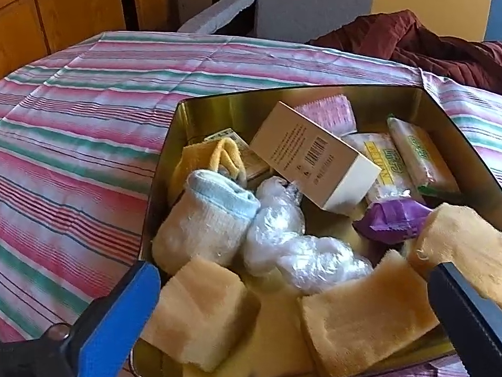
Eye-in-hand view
If the camera image were flipped horizontally, on which side of the purple wrapper near (x=392, y=218) would the rolled sock near (x=211, y=221) appear, right or left?

right

To keep the purple wrapper near (x=392, y=218) from colliding with the rolled sock near (x=211, y=221), which sideways direction in the image should it not be moved, left or right?

left

Suppose the planner flips the frame vertically. Which side, left or right, holds the gold metal tin near (x=480, y=191)?

right

